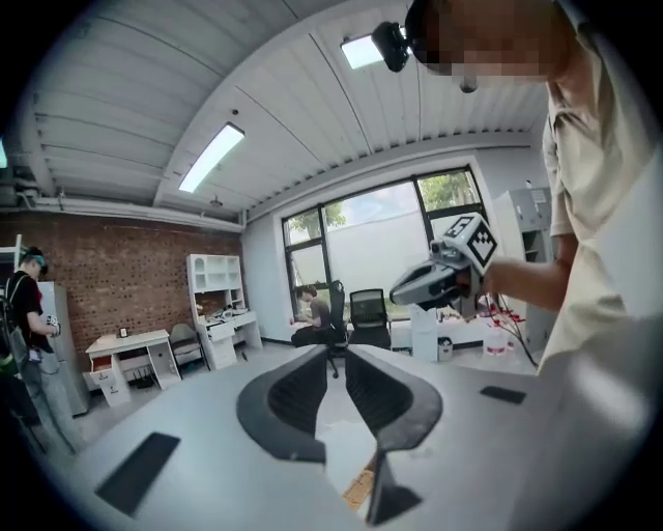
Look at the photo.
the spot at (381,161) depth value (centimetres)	203
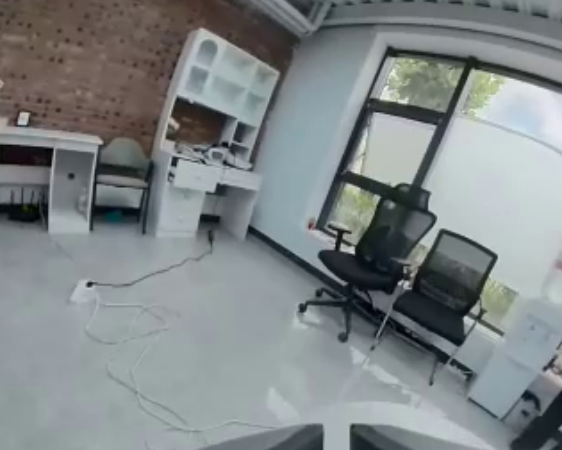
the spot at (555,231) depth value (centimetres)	153
